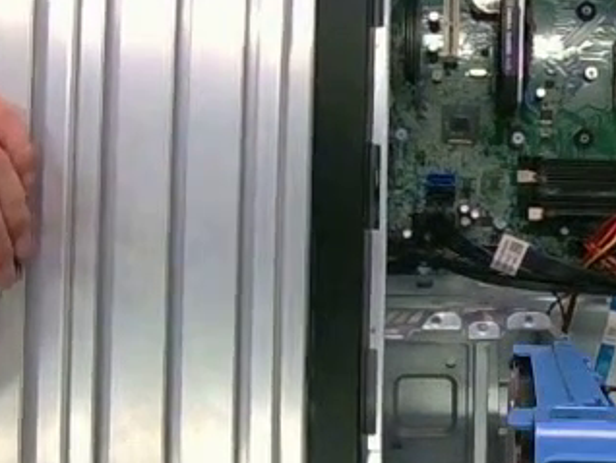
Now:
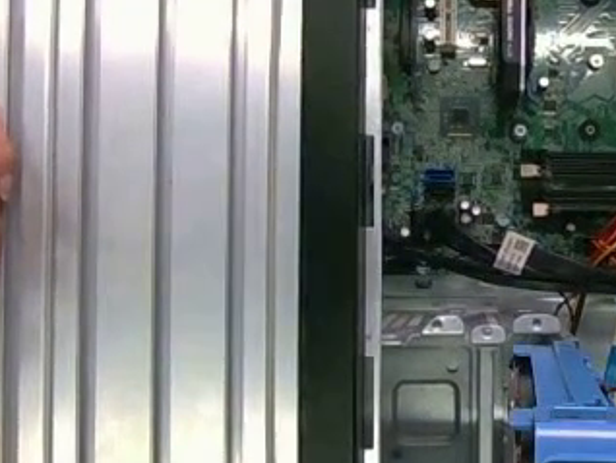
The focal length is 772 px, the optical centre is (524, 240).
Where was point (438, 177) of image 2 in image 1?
[439, 181]
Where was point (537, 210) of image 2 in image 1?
[532, 214]
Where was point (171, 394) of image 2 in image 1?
[182, 385]
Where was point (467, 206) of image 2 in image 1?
[467, 209]
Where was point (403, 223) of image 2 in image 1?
[406, 225]
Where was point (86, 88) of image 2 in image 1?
[106, 91]
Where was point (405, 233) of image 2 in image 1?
[407, 234]
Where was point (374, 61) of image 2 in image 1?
[382, 75]
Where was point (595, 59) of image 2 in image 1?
[590, 71]
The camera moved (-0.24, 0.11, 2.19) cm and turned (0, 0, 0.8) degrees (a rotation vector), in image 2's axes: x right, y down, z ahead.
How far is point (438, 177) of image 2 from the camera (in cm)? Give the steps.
Same point in image 1: (439, 181)
Lens distortion: small
With the camera's turn undone = (439, 181) rotated by (0, 0, -0.8) degrees = (438, 182)
Parallax in y = 182 − 177 = 5 px, too small to triangulate
Depth ≈ 41.1 cm
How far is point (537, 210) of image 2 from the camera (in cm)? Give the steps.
Same point in image 1: (532, 214)
Lens distortion: small
With the camera's turn undone = (532, 214) rotated by (0, 0, -0.8) degrees = (532, 214)
Parallax in x = 532 − 537 = -5 px, too small to triangulate
Depth ≈ 39.9 cm
